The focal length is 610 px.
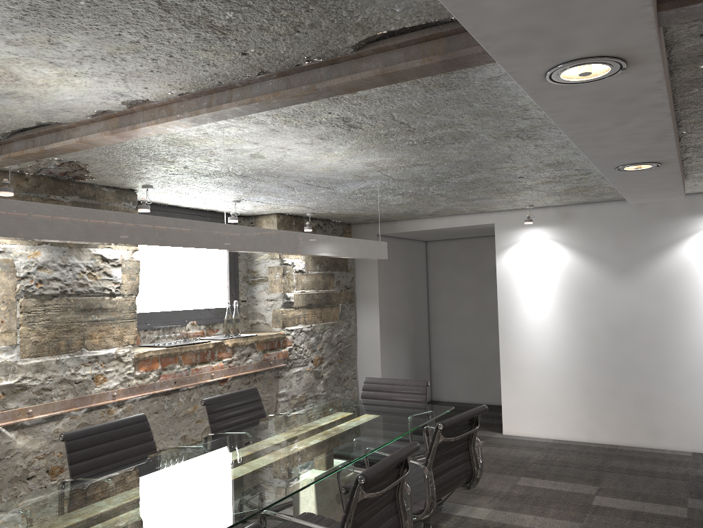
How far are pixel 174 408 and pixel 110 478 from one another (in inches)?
73.3

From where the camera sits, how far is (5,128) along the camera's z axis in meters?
2.52

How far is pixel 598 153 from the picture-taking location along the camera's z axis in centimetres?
271

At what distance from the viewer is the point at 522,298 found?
578cm

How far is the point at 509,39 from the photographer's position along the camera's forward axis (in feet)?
4.63

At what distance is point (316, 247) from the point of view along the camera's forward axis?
3.21 m

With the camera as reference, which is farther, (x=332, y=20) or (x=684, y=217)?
(x=684, y=217)

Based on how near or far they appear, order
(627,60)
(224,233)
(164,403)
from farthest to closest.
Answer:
(164,403)
(224,233)
(627,60)

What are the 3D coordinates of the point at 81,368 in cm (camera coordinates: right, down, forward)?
(-164, 63, 369)

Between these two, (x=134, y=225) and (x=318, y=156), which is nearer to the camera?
(x=134, y=225)

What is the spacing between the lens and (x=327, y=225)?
245 inches

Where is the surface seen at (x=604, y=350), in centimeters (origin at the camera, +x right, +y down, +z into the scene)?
(225, 77, 541)

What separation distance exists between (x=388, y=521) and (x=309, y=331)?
11.7ft

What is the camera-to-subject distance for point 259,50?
5.83 ft

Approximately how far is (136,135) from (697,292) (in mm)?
4658

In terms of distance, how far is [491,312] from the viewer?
24.0ft

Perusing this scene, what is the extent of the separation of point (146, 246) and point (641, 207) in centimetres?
447

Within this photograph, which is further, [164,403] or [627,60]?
[164,403]

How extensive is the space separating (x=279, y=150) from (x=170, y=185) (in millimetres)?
1239

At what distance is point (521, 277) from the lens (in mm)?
5789

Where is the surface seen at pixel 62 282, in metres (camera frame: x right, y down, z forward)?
(-1.71, 0.11, 3.59)

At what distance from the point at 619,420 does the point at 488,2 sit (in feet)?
16.4

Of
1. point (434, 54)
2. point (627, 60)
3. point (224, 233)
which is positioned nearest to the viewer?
point (627, 60)
